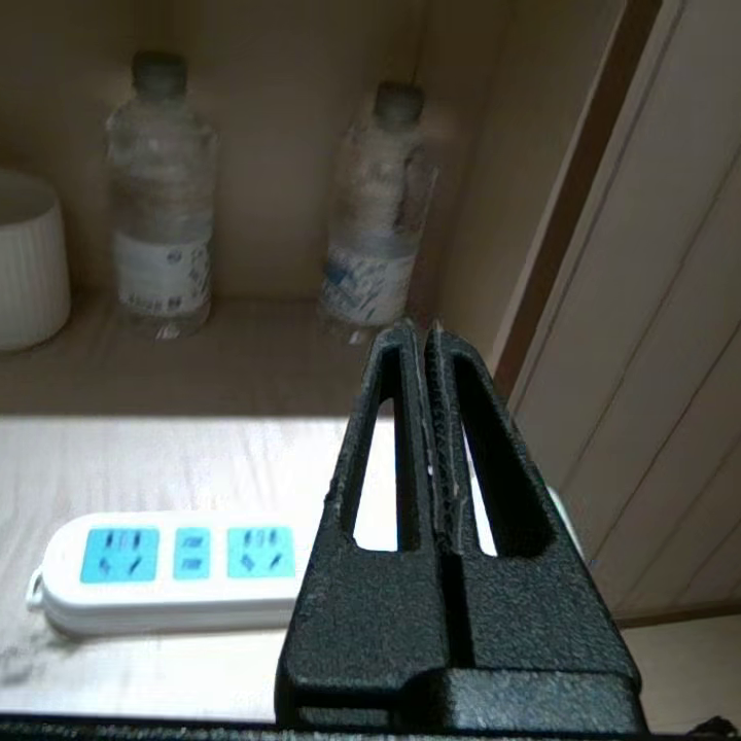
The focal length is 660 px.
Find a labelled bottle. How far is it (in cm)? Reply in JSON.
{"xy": [162, 145], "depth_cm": 41.7}
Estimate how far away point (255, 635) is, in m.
0.330
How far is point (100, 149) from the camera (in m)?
0.472
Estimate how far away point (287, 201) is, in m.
0.523
